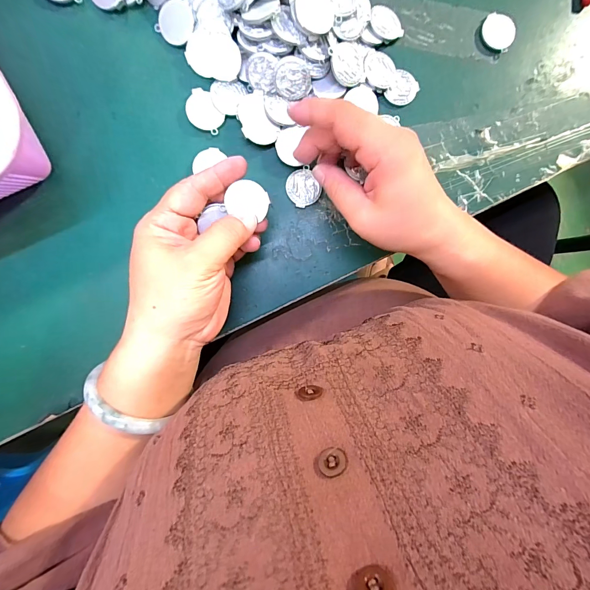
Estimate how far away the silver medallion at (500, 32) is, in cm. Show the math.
Edges: (496, 12), (496, 52)
True size ≈ 3.5 cm
Size in the image = 52 - 12 = 40 px
Focal length ≈ 320 px
Depth = focal length · true size / size in the image = 320 · 3.5 / 40 = 28.0 cm
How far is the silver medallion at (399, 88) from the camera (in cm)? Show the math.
Edges: (411, 74), (393, 105)
True size ≈ 3.1 cm
Size in the image = √((411 - 393)² + (105 - 74)²) = 36 px
Depth = focal length · true size / size in the image = 320 · 3.1 / 36 = 27.6 cm
